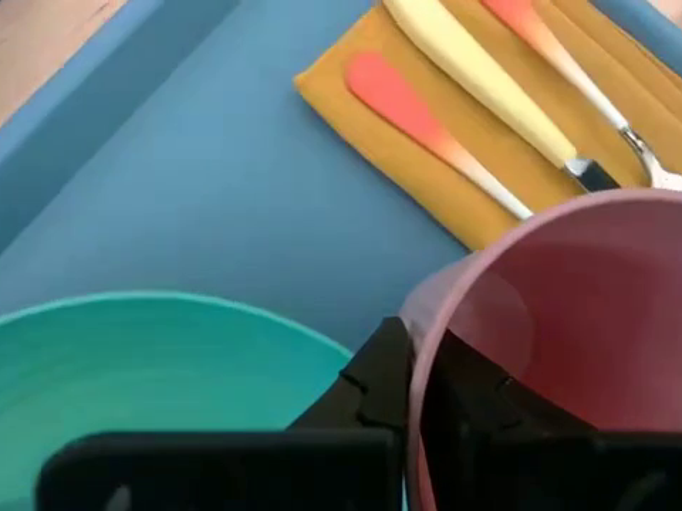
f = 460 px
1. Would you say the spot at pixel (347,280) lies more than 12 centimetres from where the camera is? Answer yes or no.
Yes
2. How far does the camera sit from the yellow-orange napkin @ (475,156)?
18.8 centimetres
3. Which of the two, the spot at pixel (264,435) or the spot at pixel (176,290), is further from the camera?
The spot at pixel (176,290)
